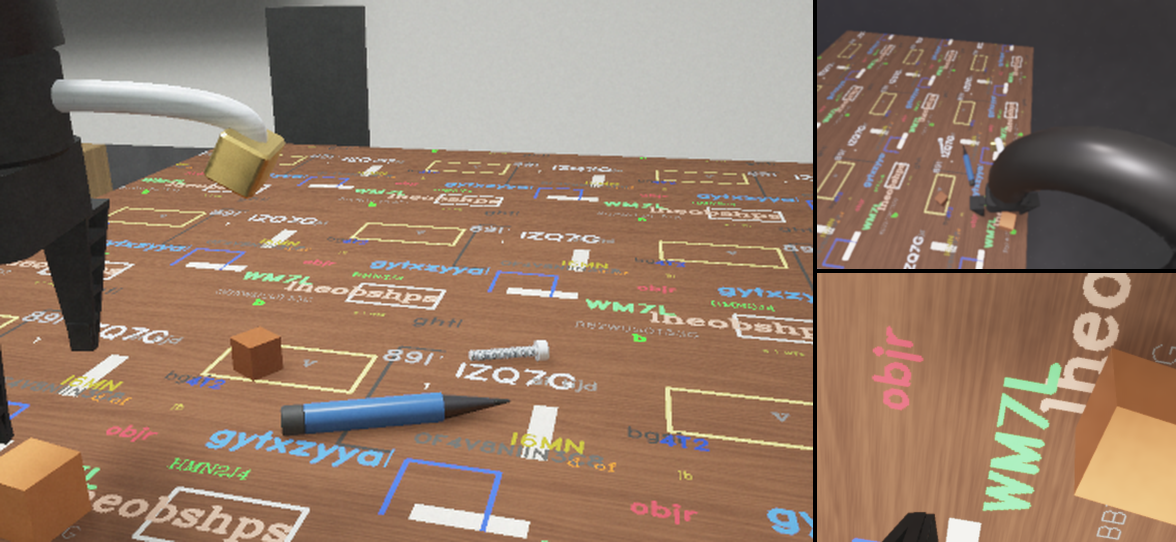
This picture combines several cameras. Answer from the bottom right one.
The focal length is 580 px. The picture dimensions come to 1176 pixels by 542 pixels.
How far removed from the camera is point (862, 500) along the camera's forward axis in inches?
9.90

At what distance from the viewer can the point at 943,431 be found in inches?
8.92

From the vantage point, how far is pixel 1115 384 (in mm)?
178

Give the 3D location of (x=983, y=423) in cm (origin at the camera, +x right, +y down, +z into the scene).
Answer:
(-0.5, 0.6, 22.2)

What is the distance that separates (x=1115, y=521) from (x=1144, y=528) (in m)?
0.013

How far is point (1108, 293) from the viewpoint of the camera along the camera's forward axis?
7.36 inches

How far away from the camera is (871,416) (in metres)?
0.227

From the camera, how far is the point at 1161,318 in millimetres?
189

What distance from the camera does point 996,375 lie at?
0.687ft

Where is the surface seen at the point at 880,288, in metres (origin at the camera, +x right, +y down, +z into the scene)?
(-0.038, -0.040, 0.197)

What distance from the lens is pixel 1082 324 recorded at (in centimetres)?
19.4

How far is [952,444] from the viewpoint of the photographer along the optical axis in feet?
0.752

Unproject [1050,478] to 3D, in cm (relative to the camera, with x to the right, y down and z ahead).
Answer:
(2.1, 2.8, 23.3)
